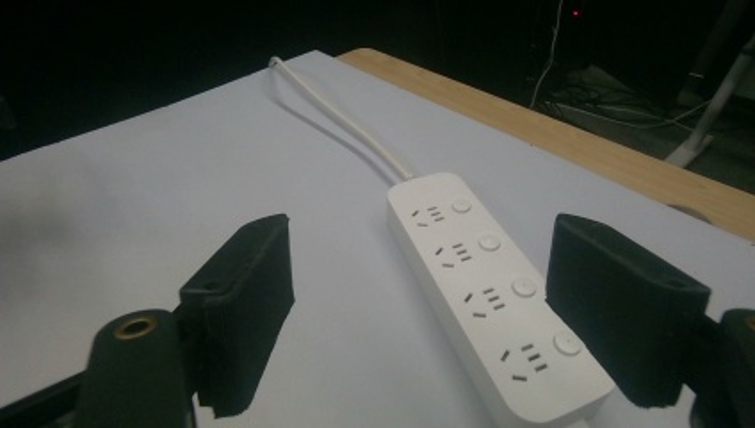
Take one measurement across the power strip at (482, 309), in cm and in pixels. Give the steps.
Real size ≈ 7.1 cm
Edges: (447, 334), (537, 272)
Size in the image = √((537 − 447)² + (334 − 272)²) = 109 px
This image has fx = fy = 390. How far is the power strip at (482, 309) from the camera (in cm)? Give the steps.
Distance = focal length × real size ÷ size in the image = 390 × 7.1 ÷ 109 = 25.4 cm
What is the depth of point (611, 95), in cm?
176.8
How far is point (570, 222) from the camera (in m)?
0.094
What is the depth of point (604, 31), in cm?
157.8
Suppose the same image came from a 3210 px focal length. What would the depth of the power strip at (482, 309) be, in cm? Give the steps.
Distance = focal length × real size ÷ size in the image = 3210 × 7.1 ÷ 109 = 209.1 cm
